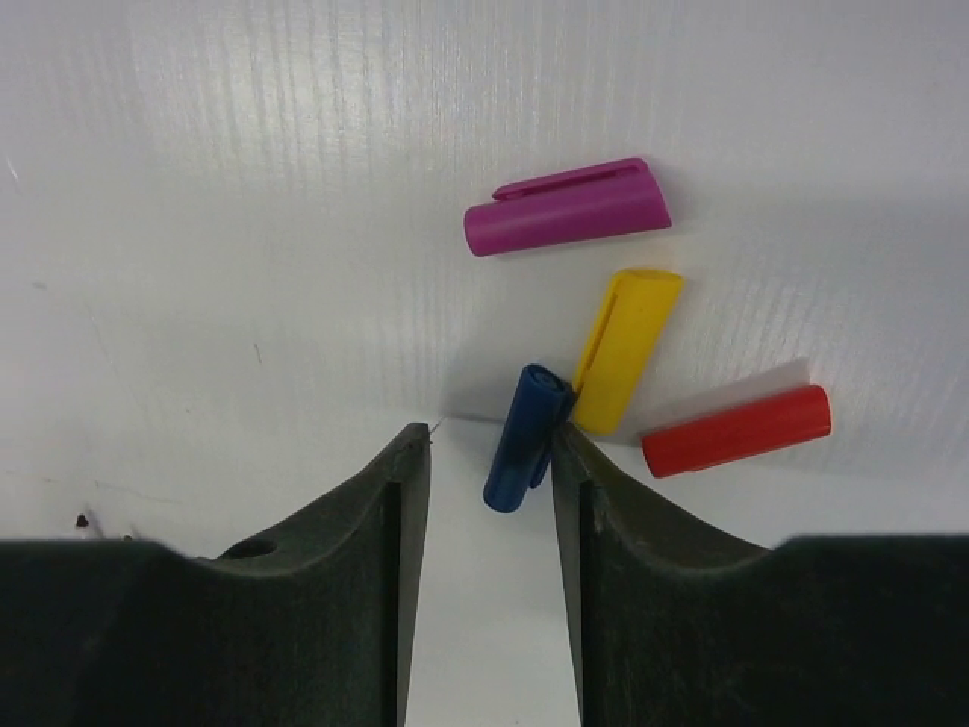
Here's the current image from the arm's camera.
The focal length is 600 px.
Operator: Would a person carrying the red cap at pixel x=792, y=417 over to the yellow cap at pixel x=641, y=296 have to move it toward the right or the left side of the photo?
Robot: Left.
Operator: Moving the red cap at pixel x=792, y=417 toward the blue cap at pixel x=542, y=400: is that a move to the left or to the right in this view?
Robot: Left.
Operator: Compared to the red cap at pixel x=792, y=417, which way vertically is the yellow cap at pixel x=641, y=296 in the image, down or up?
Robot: Up.
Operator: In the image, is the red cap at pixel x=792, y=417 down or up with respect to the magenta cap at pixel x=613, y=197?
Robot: Down.
